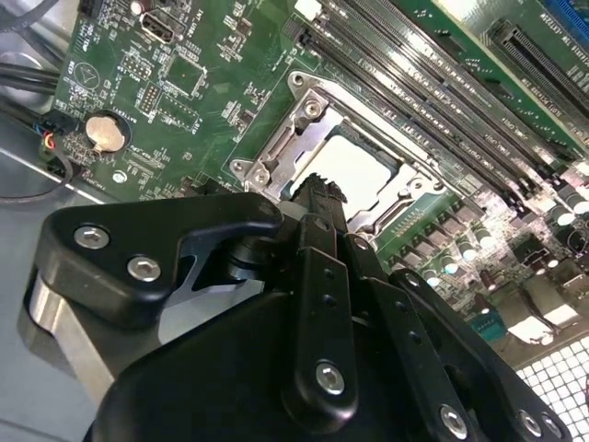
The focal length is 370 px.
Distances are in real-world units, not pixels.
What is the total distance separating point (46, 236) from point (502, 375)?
105mm

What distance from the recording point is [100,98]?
182mm

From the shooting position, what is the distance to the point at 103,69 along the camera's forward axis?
0.569 feet

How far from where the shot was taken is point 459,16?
0.151 metres

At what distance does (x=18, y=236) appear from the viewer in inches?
6.67

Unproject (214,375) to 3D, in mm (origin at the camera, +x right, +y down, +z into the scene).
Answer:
(-13, 26, 61)

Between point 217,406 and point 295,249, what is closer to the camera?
point 217,406

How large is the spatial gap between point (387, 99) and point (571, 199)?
0.116 metres

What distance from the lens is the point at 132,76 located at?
175 mm

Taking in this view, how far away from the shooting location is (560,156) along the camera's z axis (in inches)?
6.88

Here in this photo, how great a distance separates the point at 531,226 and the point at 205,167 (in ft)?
0.618

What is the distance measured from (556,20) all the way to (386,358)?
0.160 meters

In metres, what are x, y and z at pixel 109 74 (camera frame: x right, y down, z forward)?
(-0.088, -0.070, 0.174)

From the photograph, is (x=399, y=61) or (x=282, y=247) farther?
(x=399, y=61)

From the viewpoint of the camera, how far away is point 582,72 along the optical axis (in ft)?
0.525

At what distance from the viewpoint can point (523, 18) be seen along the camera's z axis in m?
0.150

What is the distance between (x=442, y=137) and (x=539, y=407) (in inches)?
5.05

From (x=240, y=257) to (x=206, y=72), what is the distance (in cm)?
10.6

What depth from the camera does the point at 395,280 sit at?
0.380 feet

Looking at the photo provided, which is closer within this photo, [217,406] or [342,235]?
[217,406]

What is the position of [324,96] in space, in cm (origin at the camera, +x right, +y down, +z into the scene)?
(1.5, -5.8, 17.1)

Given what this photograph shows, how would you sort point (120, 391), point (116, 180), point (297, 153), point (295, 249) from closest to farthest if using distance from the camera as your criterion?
point (120, 391)
point (295, 249)
point (297, 153)
point (116, 180)

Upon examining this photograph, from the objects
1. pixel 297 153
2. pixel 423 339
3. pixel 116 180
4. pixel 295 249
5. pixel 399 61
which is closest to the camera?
pixel 423 339
